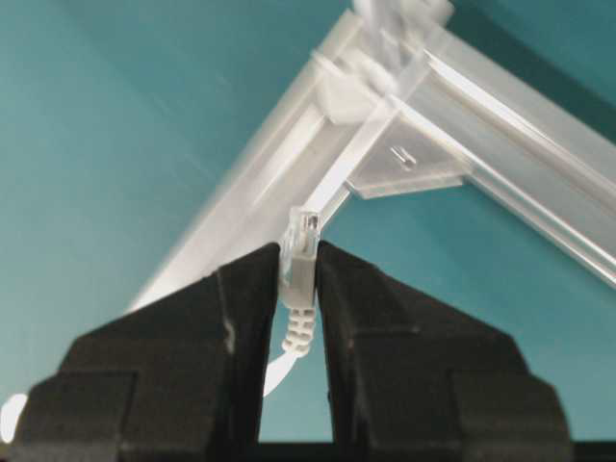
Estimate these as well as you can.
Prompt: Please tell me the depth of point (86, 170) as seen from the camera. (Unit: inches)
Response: 10 inches

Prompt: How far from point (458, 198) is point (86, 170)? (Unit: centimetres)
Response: 15 centimetres

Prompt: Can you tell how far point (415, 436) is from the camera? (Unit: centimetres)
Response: 7 centimetres

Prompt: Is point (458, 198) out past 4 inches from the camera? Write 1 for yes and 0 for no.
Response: 1

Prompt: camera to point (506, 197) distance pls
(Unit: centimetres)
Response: 22 centimetres

